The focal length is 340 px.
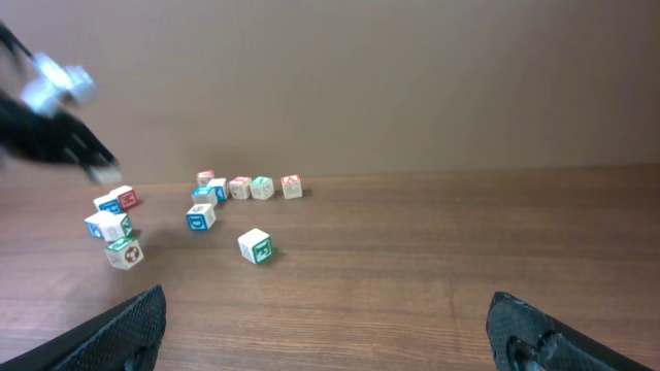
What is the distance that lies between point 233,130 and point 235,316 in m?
0.386

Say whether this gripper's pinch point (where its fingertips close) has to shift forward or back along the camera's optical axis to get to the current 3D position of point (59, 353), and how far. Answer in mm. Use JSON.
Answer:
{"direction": "back", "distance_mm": 35}

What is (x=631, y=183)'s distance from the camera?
0.518 metres

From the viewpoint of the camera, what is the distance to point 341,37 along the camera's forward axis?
54.5cm

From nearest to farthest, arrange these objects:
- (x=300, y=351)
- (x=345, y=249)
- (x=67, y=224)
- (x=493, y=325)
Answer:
(x=493, y=325) < (x=300, y=351) < (x=345, y=249) < (x=67, y=224)

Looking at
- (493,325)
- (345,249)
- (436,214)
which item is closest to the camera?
(493,325)

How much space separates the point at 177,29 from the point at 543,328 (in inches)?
25.68

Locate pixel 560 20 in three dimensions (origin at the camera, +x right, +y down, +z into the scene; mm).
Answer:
(352, -248, 498)

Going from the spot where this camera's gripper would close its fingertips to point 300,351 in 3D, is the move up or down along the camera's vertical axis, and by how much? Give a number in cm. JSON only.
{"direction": "down", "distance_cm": 11.8}

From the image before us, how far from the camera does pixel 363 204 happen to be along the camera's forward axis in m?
0.541

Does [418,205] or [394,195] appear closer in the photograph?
[418,205]

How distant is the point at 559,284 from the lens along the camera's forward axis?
34.5cm

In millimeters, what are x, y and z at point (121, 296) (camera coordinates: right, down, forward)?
(-245, 133, 394)

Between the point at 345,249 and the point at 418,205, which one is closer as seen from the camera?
the point at 345,249

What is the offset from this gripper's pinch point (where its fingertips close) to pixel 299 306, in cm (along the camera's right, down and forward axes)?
(-2.9, 9.4, 25.8)

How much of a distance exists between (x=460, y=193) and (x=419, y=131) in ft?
0.436

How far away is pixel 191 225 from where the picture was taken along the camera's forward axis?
51.0 cm

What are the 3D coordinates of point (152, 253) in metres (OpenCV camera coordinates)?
(-0.248, 0.097, 0.472)

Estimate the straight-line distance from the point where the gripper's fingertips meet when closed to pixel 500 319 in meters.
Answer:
0.047

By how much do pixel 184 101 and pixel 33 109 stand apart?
26.5cm

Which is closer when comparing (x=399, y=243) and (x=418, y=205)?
(x=399, y=243)

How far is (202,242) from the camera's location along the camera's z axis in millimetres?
484

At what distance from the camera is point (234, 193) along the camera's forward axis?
59.8 cm

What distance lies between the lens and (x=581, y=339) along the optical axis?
0.215ft

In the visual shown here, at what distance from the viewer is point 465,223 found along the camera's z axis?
0.464 meters

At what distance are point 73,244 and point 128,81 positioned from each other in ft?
1.001

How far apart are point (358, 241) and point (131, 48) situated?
0.523 meters
